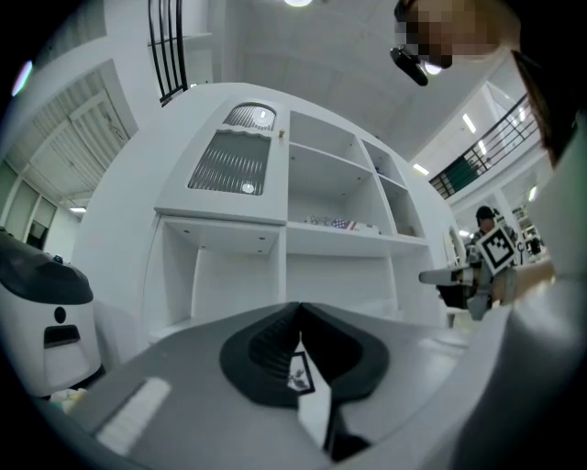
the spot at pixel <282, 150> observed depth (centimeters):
39.1
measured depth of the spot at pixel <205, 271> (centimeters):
45.9
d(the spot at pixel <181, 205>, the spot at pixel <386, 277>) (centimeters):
94.9
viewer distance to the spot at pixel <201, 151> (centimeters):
31.2
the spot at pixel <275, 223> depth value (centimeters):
30.7
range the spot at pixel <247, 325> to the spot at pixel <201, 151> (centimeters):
44.4
